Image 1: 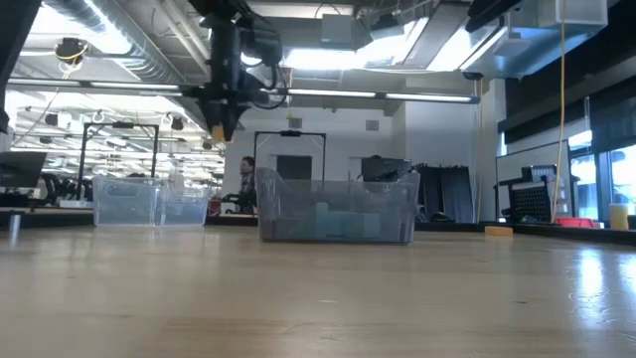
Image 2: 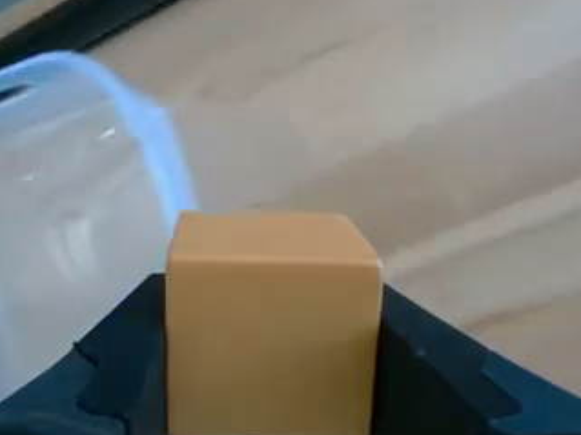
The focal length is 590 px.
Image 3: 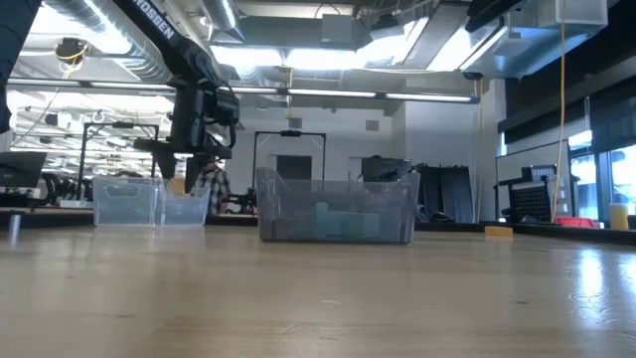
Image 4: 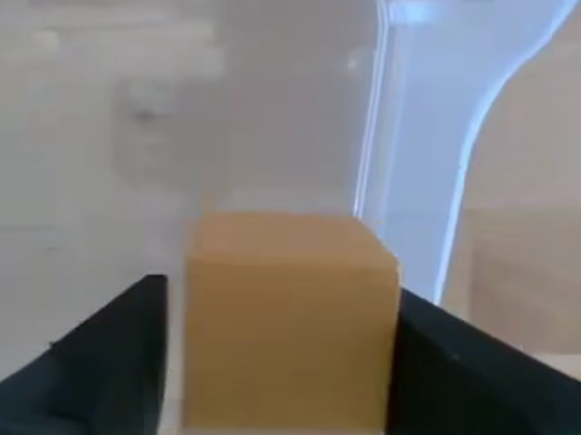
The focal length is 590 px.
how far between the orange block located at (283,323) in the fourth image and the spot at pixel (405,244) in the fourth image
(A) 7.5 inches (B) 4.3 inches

B

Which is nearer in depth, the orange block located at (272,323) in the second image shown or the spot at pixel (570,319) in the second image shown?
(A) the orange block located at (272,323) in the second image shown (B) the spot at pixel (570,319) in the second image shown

A

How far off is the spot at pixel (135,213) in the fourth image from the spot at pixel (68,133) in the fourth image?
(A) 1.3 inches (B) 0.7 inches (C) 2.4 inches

A

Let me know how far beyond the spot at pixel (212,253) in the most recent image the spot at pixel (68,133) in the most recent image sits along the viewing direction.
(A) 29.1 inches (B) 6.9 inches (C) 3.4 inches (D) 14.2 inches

C

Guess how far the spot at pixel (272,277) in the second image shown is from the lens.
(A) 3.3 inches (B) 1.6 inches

A

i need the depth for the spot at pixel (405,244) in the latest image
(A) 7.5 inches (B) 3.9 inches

A

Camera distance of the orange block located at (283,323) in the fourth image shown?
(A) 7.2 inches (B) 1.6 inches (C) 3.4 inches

C

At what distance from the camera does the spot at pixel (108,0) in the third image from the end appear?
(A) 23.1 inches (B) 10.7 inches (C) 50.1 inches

B

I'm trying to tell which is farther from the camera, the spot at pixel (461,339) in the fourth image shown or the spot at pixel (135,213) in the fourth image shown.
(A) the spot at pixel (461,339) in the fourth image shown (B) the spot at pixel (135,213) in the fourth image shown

B

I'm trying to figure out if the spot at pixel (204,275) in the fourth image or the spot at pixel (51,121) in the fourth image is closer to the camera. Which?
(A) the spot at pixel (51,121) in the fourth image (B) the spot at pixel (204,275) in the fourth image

B

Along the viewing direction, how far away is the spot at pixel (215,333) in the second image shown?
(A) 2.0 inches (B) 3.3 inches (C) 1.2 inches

B

